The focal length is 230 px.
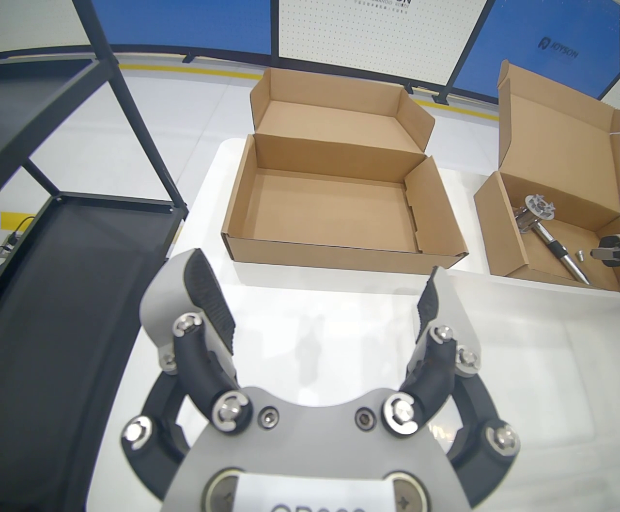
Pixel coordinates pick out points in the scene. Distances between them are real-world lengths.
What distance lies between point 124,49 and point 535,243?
2.681 metres

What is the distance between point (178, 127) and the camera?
4.539 ft

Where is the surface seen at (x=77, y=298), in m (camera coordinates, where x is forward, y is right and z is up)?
(0.467, -0.491, -0.088)

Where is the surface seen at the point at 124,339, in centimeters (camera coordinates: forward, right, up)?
(43.0, -35.3, -15.7)

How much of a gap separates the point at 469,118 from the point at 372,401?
2546mm

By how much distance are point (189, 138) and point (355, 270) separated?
1.461 m

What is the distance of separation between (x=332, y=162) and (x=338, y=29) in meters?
1.776

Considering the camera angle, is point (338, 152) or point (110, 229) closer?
point (338, 152)

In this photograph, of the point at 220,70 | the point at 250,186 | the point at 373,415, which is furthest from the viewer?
the point at 220,70

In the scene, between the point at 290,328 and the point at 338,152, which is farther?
the point at 338,152

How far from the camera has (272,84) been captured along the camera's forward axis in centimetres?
47.7

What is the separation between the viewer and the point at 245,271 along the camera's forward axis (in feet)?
1.081

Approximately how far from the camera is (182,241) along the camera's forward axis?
1.122 feet

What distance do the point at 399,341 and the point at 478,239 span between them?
257 mm

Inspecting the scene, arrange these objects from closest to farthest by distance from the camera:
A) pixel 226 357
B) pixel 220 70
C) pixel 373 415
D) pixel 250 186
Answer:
pixel 373 415, pixel 226 357, pixel 250 186, pixel 220 70

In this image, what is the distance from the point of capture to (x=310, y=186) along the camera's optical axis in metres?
0.425

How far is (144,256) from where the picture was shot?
0.539 metres

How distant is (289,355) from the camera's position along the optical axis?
0.282m

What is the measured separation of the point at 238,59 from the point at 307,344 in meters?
2.184

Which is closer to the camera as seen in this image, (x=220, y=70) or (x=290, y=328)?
(x=290, y=328)

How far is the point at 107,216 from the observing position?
59.7 cm

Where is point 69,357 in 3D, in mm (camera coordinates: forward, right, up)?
(400, -444, -186)

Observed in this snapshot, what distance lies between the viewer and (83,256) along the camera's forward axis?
20.65 inches
